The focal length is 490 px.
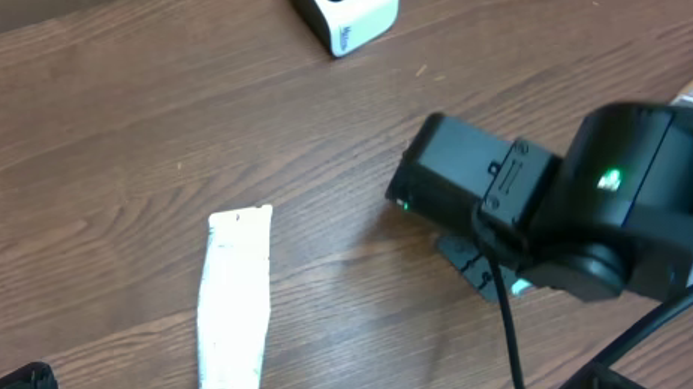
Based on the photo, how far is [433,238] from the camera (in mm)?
499

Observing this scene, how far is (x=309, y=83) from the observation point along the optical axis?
1.802 ft

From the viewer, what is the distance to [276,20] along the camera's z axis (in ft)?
1.885

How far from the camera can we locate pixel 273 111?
535mm

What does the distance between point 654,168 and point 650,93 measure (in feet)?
1.415

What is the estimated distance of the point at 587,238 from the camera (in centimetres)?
21.8

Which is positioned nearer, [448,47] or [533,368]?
[533,368]

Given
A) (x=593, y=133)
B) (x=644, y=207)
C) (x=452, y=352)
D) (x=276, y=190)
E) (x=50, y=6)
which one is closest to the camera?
(x=644, y=207)

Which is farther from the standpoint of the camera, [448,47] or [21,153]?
[448,47]

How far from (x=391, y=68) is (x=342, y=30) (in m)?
0.075

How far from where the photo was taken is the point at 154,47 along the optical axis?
0.553 metres

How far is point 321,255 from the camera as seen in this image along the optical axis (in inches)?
19.11

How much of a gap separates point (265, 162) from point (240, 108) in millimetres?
71

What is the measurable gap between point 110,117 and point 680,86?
2.092 feet

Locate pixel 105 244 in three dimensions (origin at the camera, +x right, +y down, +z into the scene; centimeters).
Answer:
(-24.5, 5.1, 47.3)

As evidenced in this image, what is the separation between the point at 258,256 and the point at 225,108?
0.180 m

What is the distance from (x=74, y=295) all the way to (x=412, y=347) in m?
0.335

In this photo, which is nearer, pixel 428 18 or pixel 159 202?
pixel 159 202

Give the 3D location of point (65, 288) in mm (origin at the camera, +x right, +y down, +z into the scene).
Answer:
(-280, 93, 455)

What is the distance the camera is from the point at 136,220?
1.586 feet

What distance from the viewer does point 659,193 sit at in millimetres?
207

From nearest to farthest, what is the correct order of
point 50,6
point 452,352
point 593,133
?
point 593,133, point 452,352, point 50,6

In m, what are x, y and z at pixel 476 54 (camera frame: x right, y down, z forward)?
(0.146, -0.159, 0.576)
